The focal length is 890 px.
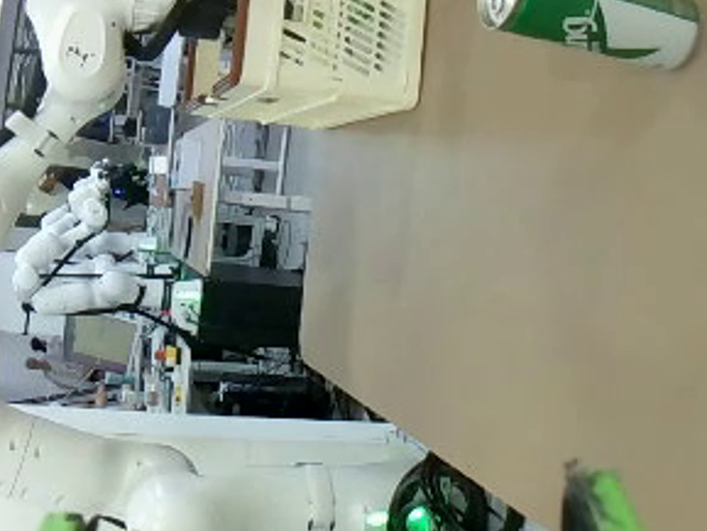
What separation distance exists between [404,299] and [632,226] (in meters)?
0.39

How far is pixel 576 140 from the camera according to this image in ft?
2.09

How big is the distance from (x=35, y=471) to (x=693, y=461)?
82.2 cm

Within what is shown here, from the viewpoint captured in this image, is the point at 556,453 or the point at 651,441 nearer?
the point at 651,441

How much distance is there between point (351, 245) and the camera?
1114 millimetres

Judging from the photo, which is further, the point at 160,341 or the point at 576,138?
the point at 160,341

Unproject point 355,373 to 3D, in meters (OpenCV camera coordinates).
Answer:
(0.003, 0.131, 1.060)

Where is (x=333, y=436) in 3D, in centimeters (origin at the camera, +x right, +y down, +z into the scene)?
(-4.9, 42.9, 215.6)

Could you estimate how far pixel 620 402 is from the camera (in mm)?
562

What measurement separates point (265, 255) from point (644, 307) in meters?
3.85

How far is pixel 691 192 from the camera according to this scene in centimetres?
51.2

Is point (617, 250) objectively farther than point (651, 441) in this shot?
Yes

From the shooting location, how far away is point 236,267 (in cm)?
393.2

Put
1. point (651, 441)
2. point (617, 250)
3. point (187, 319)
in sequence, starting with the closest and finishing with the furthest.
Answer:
point (651, 441) → point (617, 250) → point (187, 319)

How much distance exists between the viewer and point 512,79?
739 mm

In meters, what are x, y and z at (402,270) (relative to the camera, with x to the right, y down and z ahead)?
(0.053, 0.005, 0.944)

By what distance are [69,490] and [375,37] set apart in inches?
26.12

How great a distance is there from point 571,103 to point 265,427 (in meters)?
1.73

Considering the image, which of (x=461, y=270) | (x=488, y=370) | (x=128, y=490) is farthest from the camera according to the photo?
(x=128, y=490)

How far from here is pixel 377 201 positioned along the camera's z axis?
103.7cm

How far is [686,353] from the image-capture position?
0.50m

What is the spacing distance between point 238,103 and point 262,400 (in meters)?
3.28

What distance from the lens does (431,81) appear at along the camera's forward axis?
0.91 meters
